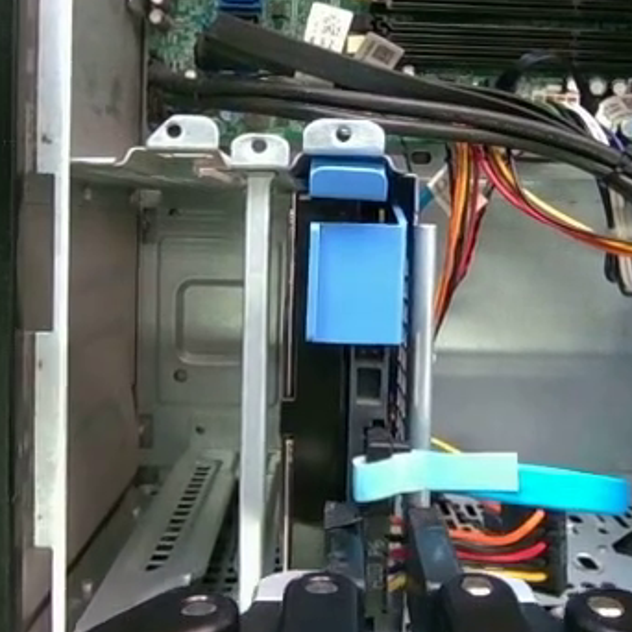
- 1 centimeter of clearance, enough for the blue block at [355, 257]?
= No
